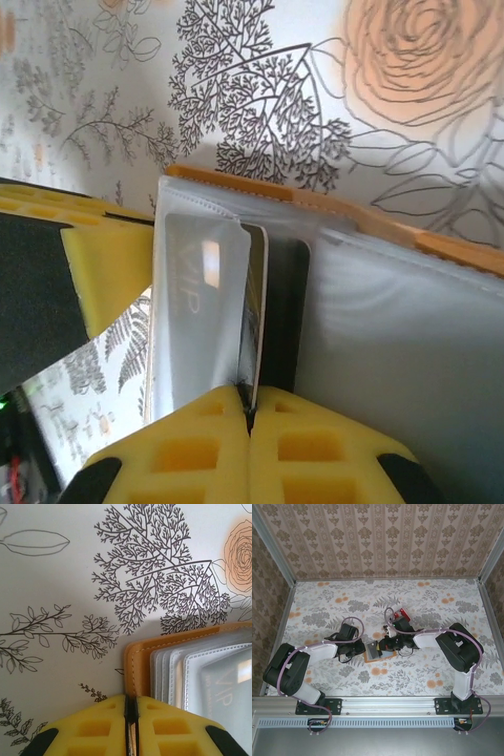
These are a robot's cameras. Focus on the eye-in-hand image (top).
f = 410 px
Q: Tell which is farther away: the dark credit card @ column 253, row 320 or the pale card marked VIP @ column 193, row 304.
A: the pale card marked VIP
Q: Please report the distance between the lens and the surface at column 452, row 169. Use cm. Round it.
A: 8 cm
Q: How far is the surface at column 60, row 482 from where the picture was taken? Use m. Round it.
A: 0.30 m
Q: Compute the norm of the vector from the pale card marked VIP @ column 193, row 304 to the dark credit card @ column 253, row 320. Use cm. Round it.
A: 3 cm
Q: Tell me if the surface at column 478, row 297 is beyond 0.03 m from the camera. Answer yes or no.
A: yes
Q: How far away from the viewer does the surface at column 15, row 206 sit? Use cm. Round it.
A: 12 cm
